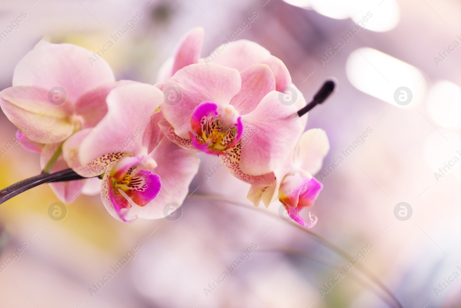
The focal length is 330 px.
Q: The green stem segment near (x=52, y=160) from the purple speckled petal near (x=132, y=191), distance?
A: 5.0 centimetres
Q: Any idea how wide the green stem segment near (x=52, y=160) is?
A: 0.4 centimetres
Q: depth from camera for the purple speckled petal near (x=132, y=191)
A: 18.2 centimetres
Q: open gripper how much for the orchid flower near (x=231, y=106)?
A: 8.7 centimetres
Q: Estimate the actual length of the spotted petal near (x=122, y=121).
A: 5.2 centimetres
